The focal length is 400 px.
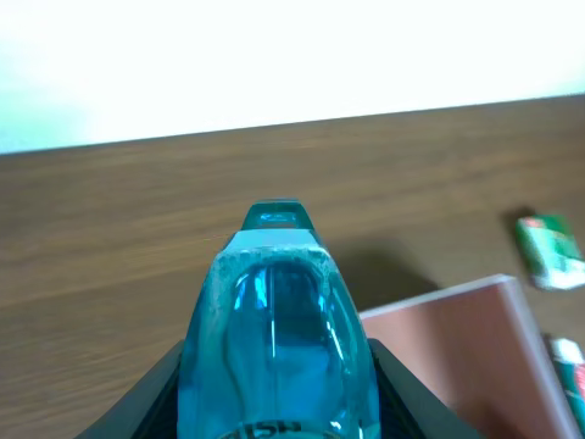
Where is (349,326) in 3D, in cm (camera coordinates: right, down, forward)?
(1.0, 1.9, 7.1)

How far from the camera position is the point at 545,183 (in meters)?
0.555

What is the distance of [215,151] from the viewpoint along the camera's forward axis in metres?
0.442

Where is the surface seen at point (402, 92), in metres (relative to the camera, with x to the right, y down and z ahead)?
(0.136, -0.157, 0.491)

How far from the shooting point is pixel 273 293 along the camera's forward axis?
6.9cm

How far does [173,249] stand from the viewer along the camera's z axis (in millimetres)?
394

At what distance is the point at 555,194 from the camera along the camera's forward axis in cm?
55.3

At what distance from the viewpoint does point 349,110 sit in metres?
0.500

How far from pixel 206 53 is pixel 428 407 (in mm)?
341

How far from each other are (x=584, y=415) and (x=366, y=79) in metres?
0.438

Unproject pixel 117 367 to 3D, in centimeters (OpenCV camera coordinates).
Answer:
(-15.6, 13.2, 34.7)

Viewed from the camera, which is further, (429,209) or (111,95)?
(429,209)

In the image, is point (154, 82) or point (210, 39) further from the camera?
point (154, 82)

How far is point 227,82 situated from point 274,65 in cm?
4.9

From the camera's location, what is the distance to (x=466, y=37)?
16.64 inches

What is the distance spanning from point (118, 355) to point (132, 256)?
3.61 inches

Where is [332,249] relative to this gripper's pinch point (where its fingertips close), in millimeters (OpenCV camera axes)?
(47, -1, 342)

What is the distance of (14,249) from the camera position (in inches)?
14.04

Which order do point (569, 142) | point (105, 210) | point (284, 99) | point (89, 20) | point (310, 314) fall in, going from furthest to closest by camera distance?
point (569, 142)
point (284, 99)
point (105, 210)
point (89, 20)
point (310, 314)

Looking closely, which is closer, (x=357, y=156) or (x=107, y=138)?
(x=107, y=138)

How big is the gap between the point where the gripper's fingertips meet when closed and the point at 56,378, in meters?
0.326

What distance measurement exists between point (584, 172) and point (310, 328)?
2.207 feet

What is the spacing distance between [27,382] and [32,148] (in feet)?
0.732

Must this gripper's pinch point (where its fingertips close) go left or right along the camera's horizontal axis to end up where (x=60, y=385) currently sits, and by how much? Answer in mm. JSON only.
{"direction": "left", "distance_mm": 196}

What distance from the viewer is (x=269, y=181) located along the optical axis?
44.6cm

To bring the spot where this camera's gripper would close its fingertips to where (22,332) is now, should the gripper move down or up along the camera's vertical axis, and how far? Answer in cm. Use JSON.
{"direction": "down", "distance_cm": 6.5}

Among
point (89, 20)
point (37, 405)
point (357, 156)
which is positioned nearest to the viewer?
point (89, 20)
